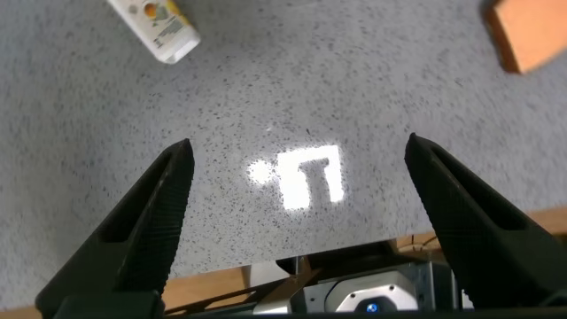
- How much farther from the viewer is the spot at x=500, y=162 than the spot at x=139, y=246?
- ~27.3cm
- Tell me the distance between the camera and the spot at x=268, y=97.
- ~30.5cm
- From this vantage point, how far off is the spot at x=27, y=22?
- ~26.9cm
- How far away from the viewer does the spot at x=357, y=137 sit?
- ~32.4cm
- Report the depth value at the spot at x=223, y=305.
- ~42.3cm
